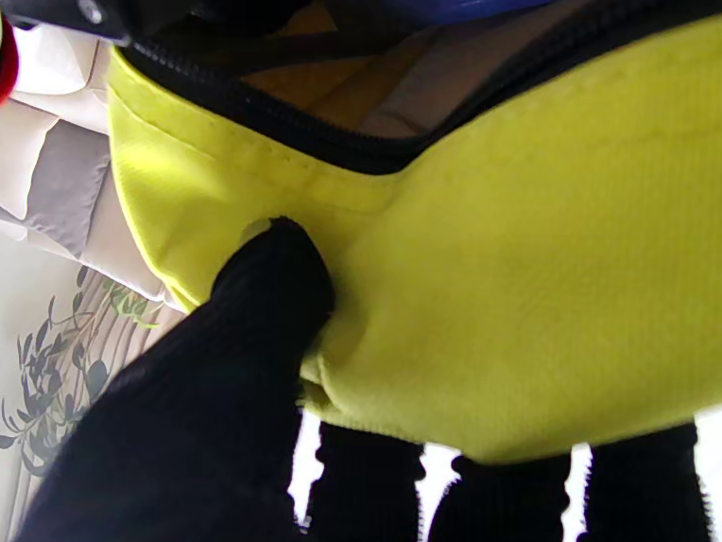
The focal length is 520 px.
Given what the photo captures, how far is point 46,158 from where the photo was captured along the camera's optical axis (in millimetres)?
871

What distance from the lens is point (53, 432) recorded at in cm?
70.4

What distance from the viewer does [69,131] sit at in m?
0.874

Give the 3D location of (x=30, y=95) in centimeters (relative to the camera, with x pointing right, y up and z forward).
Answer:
(-55.3, 29.5, 88.0)

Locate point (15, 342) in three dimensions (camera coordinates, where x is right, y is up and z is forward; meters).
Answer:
(-0.512, -0.107, 0.772)

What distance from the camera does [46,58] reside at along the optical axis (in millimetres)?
857

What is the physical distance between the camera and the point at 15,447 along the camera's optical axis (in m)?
0.714

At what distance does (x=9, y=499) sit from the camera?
691 millimetres

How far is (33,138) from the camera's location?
875 mm

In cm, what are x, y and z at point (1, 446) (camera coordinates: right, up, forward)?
(-50.0, -24.5, 72.0)

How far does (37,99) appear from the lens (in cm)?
88.0

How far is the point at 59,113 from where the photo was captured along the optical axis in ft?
2.868
